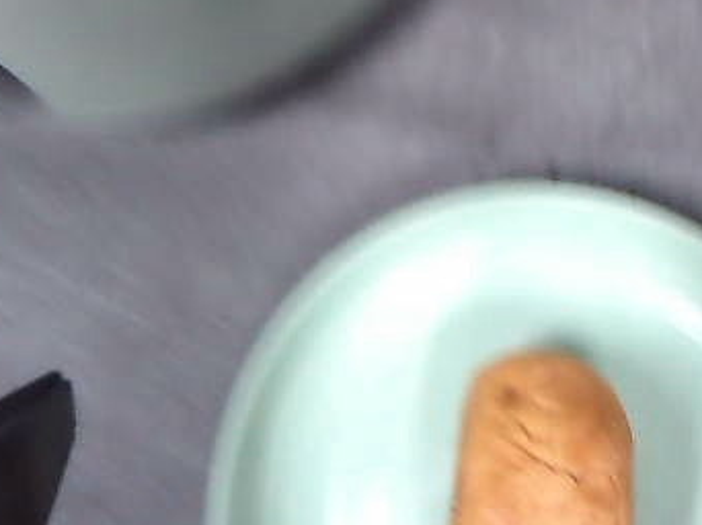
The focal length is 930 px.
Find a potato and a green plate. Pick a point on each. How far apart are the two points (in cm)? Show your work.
Potato: at (544, 487), depth ≈ 24.3 cm
Green plate: at (335, 456), depth ≈ 30.6 cm
Difference across the image ≈ 6.1 cm
Depth difference = 30.6 - 24.3 = 6.3 cm
Total distance = √(difference across the image² + depth difference²) = √(6.1² + 6.3²) = 8.8 cm
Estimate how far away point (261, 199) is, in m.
0.347
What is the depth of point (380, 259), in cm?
31.0
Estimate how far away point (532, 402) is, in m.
0.256
